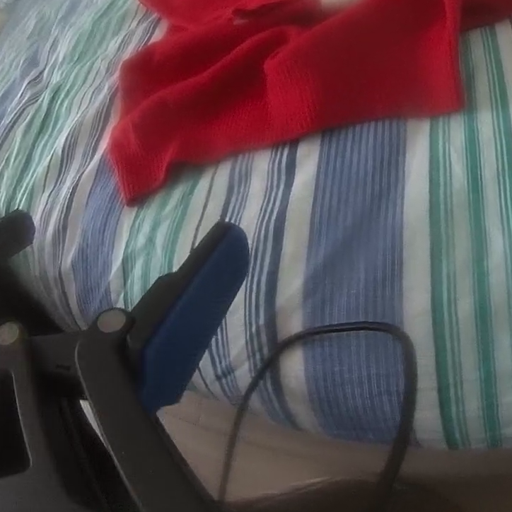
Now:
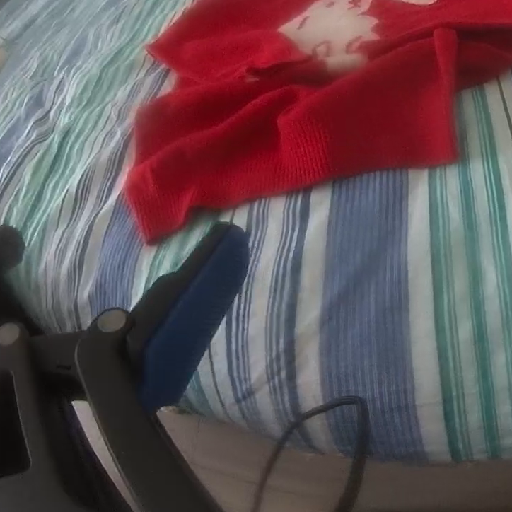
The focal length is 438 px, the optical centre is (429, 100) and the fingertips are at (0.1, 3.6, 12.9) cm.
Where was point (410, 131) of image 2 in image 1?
[409, 75]
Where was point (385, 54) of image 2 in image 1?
out of view
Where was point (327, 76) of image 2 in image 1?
[320, 14]
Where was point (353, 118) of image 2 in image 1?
[346, 60]
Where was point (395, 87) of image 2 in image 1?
[394, 25]
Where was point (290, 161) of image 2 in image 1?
[276, 110]
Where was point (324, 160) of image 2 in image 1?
[313, 108]
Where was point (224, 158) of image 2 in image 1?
[208, 108]
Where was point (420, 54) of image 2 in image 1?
out of view
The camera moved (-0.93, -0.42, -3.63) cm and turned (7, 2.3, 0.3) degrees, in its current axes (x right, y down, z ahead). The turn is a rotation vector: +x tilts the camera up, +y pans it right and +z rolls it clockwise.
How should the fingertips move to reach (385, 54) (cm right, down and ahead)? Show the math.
Match in image 1: out of view, so can't triangulate
Depth: about 33.8 cm
Right of the camera = (x - centre x) * depth / focal length = (385 - 429) * 33.8 / 438 = -3.4 cm
Down from the camera = (y - centre y) * depth / focal length = (54 - 100) * 33.8 / 438 = -3.5 cm
From the fingertips = (right, down, depth) - fingertips = (-3.4, -3.5, 33.8) - (0.1, 3.6, 12.9) = (-3.5, -7.1, 20.9) cm
Between the fingers? no
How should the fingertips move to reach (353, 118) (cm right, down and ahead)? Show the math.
Match in image 1: (346, 60)
Lens distortion: small
Corrected for the turn = (346, 60) rotated by (-7, -2.3, -0.3) degrees = (328, 114)
Parallax in x = 328 - 353 = -25 px
Pixels from centre = 328 - 429 = -101 px
Depth = (focal length * move right - pixels from centre * move ahead) / parallax = (438 * (-0.93) - (-101) * (-3.63)) / (-25) = (-407.34 - 366.63) / (-25) = -773.97 / (-25) = 31.0 cm
Right of the camera = (x - centre x) * depth / focal length = (353 - 429) * 31.0 / 438 = -5.4 cm
Down from the camera = (y - centre y) * depth / focal length = (118 - 100) * 31.0 / 438 = 1.3 cm
From the fingertips = (right, down, depth) - fingertips = (-5.4, 1.3, 31.0) - (0.1, 3.6, 12.9) = (-5.5, -2.3, 18.1) cm
Between the fingers? no
